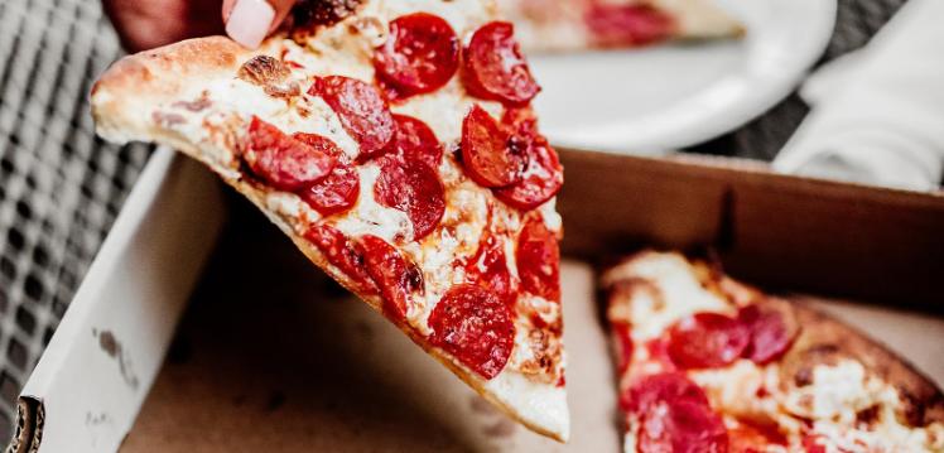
Prompt: how far away is pixel <222, 303> from the camera in this shot
In inches, please. Digits only.
Response: 27.9

Prompt: how far away is the pepperoni slice located at <285, 157> from the camera in this shot
In inches, please. Digits only.
Response: 20.3

Prompt: how far away is pixel <236, 73> from the camera in this shot
In inches, please. Digits only.
Response: 21.2

Prompt: how far away is pixel <234, 57> from the camera in this shot
In inches, please. Digits only.
Response: 21.4

Prompt: how far away is pixel <531, 147> from the camera in this shot
In inches, please. Digits only.
Response: 23.9

Prompt: Say how far pixel <234, 57> is from the pepperoni slice located at <285, 157>. In inches, please. Digits only.
Response: 2.2

